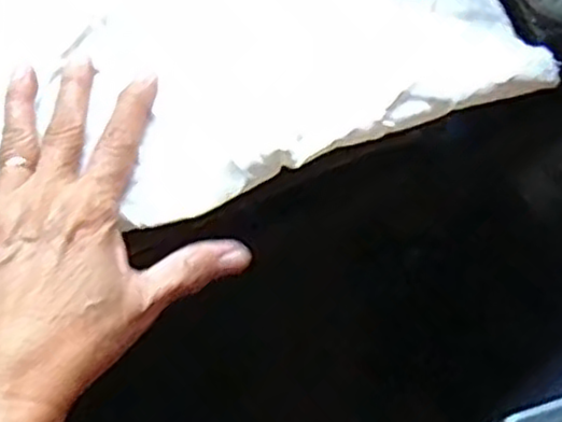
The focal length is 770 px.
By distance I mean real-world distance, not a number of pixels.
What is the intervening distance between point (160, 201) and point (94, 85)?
7.2cm

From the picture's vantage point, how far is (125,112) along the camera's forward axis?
0.359m

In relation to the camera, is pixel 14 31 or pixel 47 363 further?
pixel 14 31

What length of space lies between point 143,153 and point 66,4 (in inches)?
4.07

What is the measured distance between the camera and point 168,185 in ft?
1.216

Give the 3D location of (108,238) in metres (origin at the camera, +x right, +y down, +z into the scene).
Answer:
(-0.076, 0.012, 0.336)

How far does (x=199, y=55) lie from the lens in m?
0.400

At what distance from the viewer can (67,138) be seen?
1.157 feet

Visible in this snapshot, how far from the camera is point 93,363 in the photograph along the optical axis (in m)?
0.314

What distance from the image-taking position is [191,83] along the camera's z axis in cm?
39.2

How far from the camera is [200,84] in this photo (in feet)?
1.288

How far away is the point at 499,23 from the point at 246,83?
0.126m

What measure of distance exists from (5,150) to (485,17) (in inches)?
9.28

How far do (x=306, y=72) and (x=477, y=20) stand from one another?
8.5 centimetres

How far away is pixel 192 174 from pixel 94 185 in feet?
0.175

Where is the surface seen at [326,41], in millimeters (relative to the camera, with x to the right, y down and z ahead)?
(23, -88, 397)

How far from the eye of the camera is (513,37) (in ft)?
1.222

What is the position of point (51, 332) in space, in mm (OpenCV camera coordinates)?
(-91, 48, 303)

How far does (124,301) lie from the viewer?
32.9 cm

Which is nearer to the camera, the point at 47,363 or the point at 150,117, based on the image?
the point at 47,363
